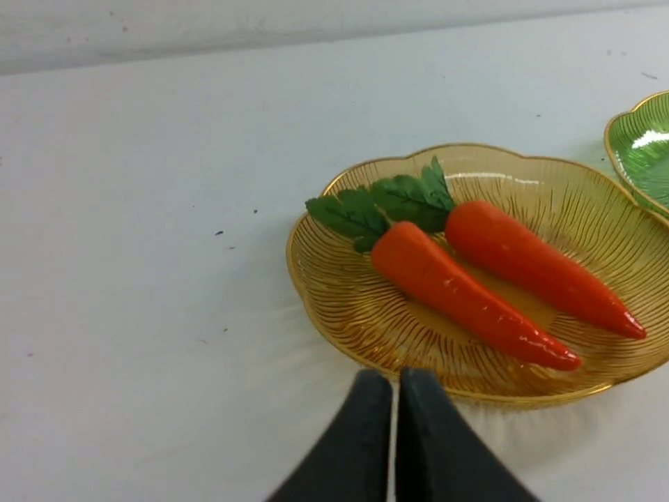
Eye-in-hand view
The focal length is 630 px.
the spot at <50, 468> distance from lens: 0.337 m
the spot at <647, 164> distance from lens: 0.518 m
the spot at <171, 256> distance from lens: 0.465 m
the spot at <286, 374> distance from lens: 0.376 m
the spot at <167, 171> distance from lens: 0.553 m
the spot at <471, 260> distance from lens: 0.413 m
